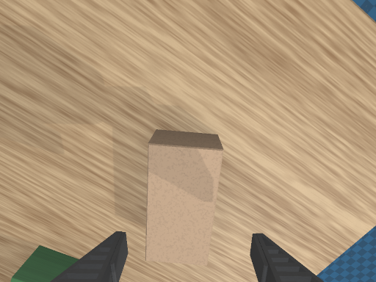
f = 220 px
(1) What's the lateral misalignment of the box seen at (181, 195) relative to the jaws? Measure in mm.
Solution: left by 5mm
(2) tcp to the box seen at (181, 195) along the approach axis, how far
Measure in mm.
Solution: roughly 30mm
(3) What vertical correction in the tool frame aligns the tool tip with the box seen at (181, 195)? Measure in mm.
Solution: up by 13mm
